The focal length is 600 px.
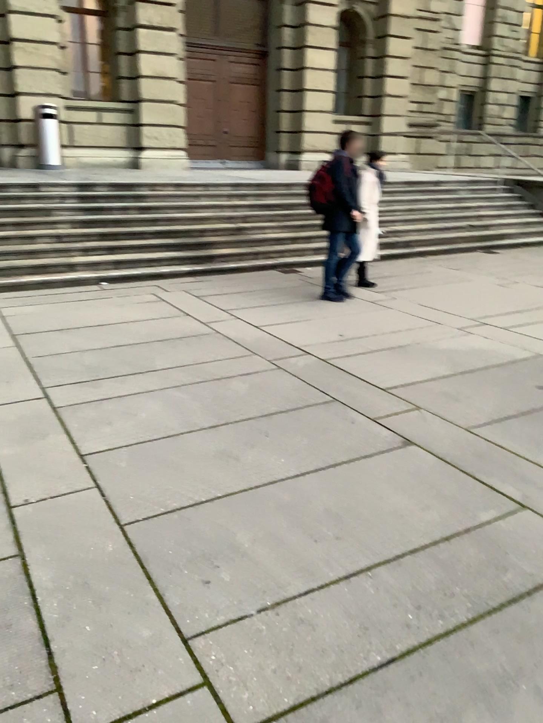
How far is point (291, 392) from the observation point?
4.07 meters

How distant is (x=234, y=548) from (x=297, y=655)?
0.60 m

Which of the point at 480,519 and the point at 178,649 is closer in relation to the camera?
the point at 178,649

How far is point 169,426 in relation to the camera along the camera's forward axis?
352 cm

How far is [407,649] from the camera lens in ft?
6.35

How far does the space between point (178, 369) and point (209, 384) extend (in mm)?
378

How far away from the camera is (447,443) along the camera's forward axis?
132 inches

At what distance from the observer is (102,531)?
2.52 meters

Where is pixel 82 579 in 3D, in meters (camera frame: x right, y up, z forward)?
(-0.70, -0.84, 2.23)

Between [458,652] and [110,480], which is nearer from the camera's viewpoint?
[458,652]

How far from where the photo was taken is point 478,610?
6.93ft

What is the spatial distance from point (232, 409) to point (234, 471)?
784mm

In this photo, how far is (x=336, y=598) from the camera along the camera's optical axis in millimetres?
2156

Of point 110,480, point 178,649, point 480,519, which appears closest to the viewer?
point 178,649

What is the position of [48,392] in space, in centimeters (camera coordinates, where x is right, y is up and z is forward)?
(-149, -26, 402)

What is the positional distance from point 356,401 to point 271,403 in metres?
0.56

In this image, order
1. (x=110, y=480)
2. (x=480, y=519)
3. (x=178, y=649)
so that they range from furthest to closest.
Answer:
1. (x=110, y=480)
2. (x=480, y=519)
3. (x=178, y=649)

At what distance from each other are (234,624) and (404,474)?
4.31ft

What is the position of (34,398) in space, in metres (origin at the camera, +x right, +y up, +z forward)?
(-1.55, -0.29, 3.92)

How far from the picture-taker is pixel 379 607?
6.95 ft

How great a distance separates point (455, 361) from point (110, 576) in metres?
3.32

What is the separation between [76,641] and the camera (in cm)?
194
